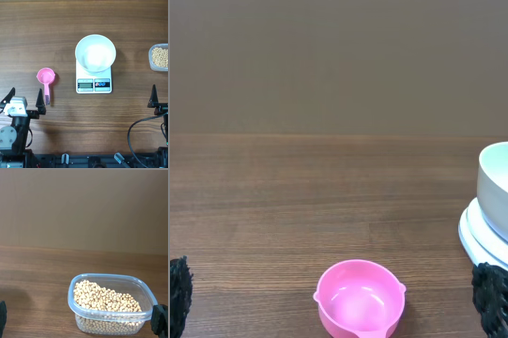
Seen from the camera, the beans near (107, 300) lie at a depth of three hundred nine millimetres.
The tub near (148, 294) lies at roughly three hundred two millimetres from the camera.
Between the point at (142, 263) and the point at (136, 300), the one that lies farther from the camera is the point at (142, 263).
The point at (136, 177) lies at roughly five hundred twenty-seven millimetres from the camera.
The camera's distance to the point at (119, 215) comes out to five hundred eighty-two millimetres.
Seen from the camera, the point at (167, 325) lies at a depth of eighty-three millimetres.
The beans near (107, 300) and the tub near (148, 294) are eighty millimetres apart.
